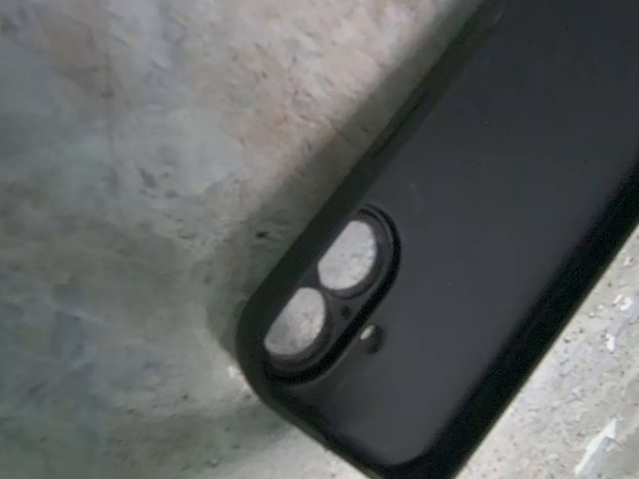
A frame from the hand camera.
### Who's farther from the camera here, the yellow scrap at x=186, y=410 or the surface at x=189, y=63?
Yellow scrap not found

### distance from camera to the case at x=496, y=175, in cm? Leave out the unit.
12.2

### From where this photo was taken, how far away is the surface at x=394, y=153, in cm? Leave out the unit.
10.5

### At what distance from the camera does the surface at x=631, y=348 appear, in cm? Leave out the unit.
16.4

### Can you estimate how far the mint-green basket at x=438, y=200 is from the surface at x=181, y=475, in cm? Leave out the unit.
Not found

